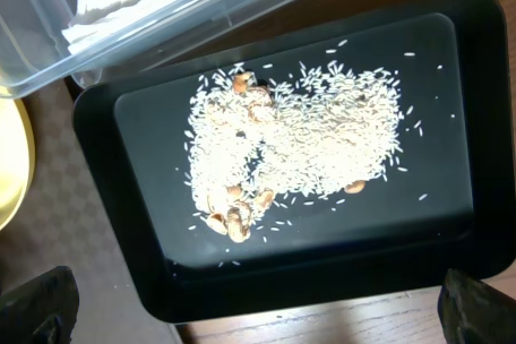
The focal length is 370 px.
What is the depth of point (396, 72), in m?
0.251
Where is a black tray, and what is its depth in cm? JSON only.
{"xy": [378, 247], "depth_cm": 29.1}
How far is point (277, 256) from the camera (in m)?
0.302
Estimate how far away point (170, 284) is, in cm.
31.4
